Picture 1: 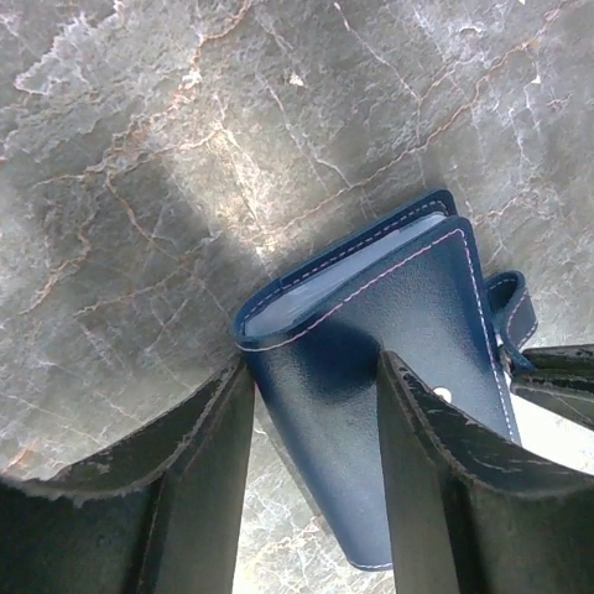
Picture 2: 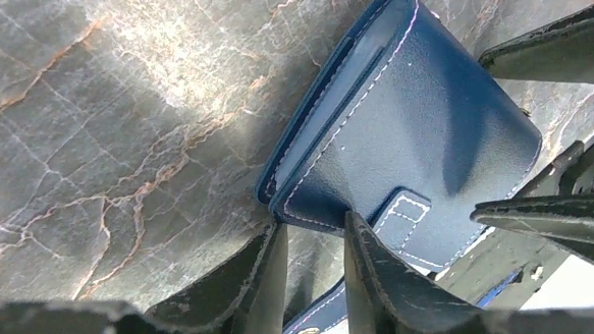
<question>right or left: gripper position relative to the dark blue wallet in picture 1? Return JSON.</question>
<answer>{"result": "left"}</answer>
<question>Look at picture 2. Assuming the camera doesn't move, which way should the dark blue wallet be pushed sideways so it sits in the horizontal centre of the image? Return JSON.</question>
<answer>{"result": "left"}</answer>
